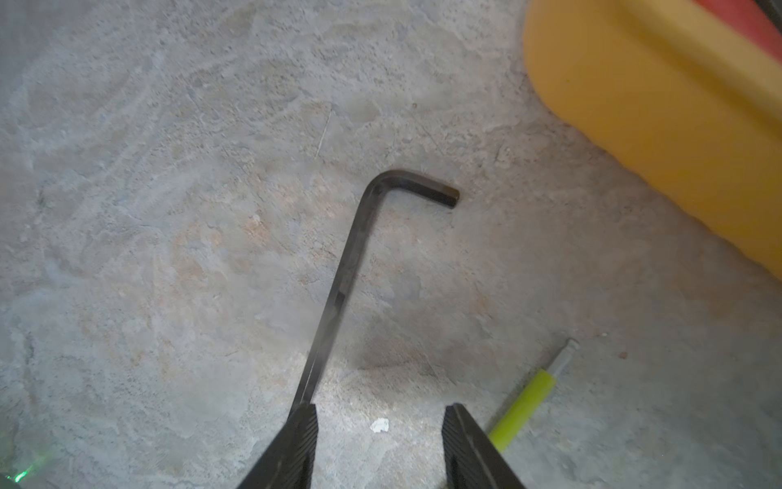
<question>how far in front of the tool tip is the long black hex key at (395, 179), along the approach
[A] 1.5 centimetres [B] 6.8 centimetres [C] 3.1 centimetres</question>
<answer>B</answer>
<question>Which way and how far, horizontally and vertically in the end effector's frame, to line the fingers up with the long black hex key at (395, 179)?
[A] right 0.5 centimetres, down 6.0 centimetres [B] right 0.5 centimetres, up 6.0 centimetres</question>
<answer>B</answer>
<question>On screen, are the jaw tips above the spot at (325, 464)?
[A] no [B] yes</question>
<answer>B</answer>
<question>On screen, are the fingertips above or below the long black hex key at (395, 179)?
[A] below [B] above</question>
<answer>A</answer>
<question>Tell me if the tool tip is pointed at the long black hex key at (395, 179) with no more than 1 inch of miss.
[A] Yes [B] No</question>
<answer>B</answer>
